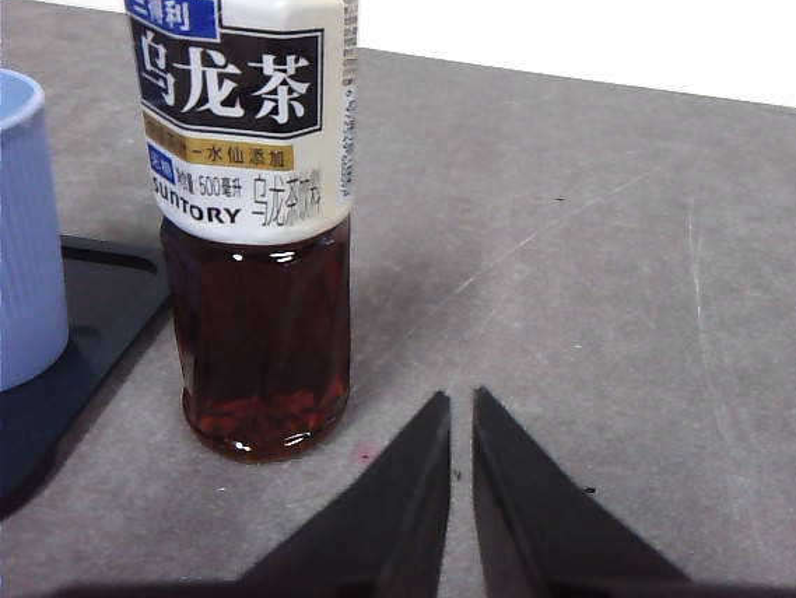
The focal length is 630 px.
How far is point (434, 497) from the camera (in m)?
0.095
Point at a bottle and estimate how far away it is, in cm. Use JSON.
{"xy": [244, 10], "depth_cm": 15.1}
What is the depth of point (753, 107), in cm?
69.2
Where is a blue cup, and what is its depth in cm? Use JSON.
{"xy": [32, 283], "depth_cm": 23.4}
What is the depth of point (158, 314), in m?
0.294
